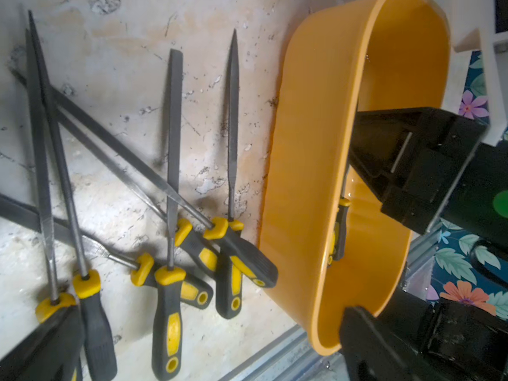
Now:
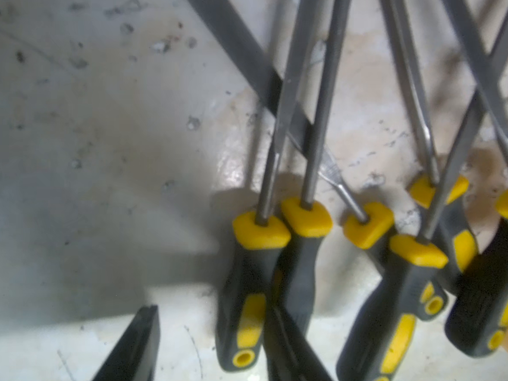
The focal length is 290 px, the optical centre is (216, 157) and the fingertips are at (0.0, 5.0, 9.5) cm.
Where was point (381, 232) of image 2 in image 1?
[147, 272]
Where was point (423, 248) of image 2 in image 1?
[168, 273]
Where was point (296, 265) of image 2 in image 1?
[88, 317]
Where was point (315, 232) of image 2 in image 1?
[94, 293]
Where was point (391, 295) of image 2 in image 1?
[162, 307]
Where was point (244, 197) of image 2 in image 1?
[45, 288]
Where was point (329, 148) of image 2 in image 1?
[96, 237]
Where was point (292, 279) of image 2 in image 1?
[89, 326]
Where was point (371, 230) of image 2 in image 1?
[140, 273]
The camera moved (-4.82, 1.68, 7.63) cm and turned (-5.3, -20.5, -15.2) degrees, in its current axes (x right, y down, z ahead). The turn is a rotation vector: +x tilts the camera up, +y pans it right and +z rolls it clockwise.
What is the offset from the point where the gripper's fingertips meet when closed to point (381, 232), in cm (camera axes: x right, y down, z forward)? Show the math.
Same point in image 1: (147, 272)
Lens distortion: small
With the camera's turn undone = (147, 272) rotated by (5.3, 20.5, 15.2) degrees = (229, 231)
Parallax in x = 229 - 381 = -152 px
Pixels from centre = 229 - 216 = 13 px
Depth = (focal length · move right - pixels from centre · move ahead) / parallax = (290 · (-4.82) - 13 · 7.63) / (-152) = (-1397.8 - 99.19) / (-152) = -1496.99 / (-152) = 9.8 cm
Right of the camera ≈ 5.7 cm
Down from the camera ≈ 2.4 cm
From the fingertips = (right, down, depth) - fingertips = (5.7, 2.4, 9.8) - (0.0, 5.0, 9.5) = (5.7, -2.6, 0.3) cm
Is that point where the fingertips would close? no
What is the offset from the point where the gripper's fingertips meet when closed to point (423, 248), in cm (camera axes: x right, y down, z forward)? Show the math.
Same point in image 1: (168, 273)
Lens distortion: small
With the camera's turn undone = (168, 273) rotated by (5.3, 20.5, 15.2) degrees = (247, 240)
Parallax in x = 247 - 423 = -176 px
Pixels from centre = 247 - 216 = 31 px
Depth = (focal length · move right - pixels from centre · move ahead) / parallax = (290 · (-4.82) - 31 · 7.63) / (-176) = (-1397.8 - 236.53) / (-176) = -1634.33 / (-176) = 9.3 cm
Right of the camera = (x - centre x) · depth / focal length = (423 - 216) · 9.3 / 290 = 6.6 cm
Down from the camera = (y - centre y) · depth / focal length = (248 - 157) · 9.3 / 290 = 2.9 cm
From the fingertips = (right, down, depth) - fingertips = (6.6, 2.9, 9.3) - (0.0, 5.0, 9.5) = (6.6, -2.1, -0.2) cm
Is that point where the fingertips would close? no
